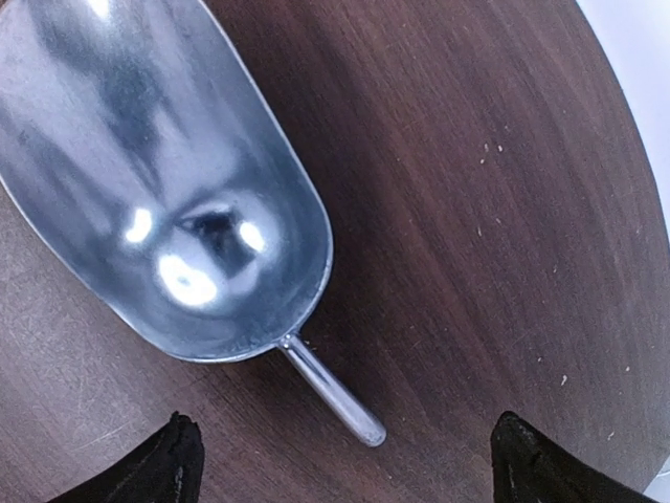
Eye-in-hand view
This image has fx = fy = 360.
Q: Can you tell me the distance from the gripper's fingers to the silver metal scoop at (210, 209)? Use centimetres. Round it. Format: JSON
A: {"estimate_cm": 8}
